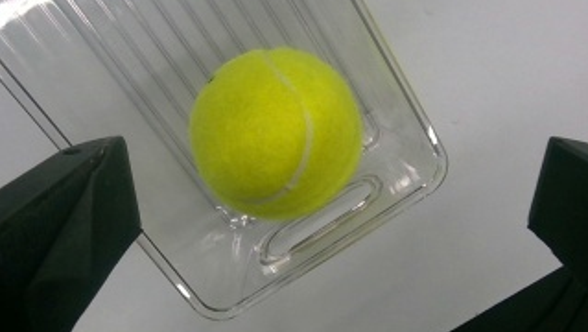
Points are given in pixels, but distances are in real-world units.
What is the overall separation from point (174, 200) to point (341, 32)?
11.6cm

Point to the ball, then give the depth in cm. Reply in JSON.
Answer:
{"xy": [277, 135], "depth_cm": 13.0}

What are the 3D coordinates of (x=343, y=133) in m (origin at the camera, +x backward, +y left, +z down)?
(-0.137, -0.017, -0.011)

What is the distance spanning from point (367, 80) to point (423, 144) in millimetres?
45

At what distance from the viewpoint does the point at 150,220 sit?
8.09 inches

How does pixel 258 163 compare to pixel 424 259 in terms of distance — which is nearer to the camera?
pixel 258 163

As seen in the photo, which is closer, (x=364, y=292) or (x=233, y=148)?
(x=233, y=148)

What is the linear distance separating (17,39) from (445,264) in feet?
0.783

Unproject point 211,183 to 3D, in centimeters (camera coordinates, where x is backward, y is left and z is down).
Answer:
(-14.4, 2.9, 0.6)

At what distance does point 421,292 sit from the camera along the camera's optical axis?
22.5 centimetres

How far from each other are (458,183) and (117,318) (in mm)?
196

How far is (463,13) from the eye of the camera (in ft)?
0.622

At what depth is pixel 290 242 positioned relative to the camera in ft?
0.696

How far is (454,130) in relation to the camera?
0.666 ft

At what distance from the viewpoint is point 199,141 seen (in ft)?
0.462

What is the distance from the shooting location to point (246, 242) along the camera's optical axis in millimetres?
211

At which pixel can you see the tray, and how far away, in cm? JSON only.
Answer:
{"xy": [111, 28], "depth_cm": 18.3}

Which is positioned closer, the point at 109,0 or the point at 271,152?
the point at 271,152

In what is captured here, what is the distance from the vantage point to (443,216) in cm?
21.5
